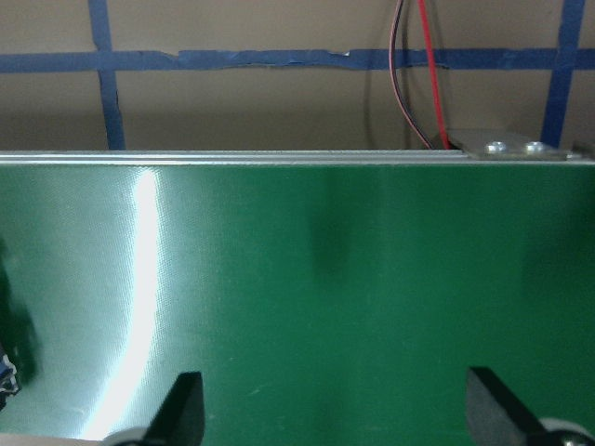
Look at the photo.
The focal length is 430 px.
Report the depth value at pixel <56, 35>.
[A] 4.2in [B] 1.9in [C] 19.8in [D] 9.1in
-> D
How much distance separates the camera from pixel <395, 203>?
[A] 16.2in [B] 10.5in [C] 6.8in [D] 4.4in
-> C
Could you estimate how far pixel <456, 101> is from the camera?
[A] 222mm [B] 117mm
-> A
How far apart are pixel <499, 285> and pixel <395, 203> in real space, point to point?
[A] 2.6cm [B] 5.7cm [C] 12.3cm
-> B
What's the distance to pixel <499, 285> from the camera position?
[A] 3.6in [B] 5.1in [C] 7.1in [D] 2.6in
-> C
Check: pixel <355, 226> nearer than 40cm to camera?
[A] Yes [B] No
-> A
